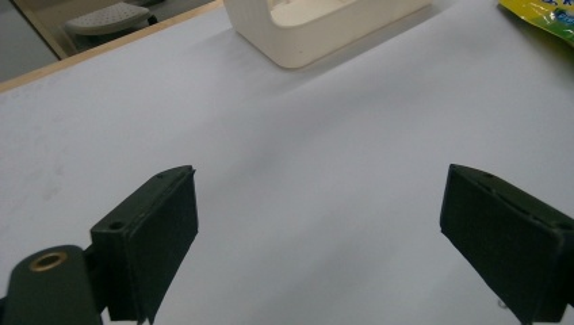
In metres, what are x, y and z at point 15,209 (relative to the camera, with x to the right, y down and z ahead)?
(-0.203, 0.035, 0.217)

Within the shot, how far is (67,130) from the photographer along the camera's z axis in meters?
0.266

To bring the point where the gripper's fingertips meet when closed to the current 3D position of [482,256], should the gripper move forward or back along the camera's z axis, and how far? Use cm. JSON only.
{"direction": "back", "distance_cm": 3.2}

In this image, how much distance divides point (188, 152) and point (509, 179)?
229 millimetres

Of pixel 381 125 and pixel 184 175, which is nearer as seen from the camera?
pixel 184 175

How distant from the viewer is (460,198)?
89mm

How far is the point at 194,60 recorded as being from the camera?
1.028ft

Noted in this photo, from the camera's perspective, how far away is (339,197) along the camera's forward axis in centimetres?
19.6

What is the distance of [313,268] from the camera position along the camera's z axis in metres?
0.169

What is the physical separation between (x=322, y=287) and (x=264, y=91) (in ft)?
0.583

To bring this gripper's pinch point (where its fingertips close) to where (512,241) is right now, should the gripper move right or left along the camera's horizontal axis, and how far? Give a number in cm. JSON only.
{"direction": "right", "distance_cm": 4.5}

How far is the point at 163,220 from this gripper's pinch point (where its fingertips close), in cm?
5.7

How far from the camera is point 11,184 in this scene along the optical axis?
0.763ft

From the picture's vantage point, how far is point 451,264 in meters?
0.163

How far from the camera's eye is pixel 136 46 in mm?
344

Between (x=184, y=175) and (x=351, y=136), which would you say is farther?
(x=351, y=136)

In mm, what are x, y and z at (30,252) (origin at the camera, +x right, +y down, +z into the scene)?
(-171, 60, 194)

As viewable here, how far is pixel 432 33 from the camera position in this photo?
300 millimetres

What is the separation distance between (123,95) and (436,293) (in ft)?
1.008

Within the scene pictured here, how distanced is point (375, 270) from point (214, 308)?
9.2 centimetres

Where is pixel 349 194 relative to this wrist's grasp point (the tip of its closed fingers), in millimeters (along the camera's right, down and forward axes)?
(32, 14, 83)

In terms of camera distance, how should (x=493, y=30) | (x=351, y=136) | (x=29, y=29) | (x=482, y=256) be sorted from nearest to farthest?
(x=482, y=256), (x=351, y=136), (x=493, y=30), (x=29, y=29)

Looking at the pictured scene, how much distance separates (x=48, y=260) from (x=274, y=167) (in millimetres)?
160

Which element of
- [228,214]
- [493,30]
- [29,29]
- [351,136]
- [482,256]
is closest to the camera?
[482,256]

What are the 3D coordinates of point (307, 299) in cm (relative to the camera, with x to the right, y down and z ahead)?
(1.1, 7.5, 16.0)

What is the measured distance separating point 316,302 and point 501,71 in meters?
0.251

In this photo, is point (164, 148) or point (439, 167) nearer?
point (439, 167)
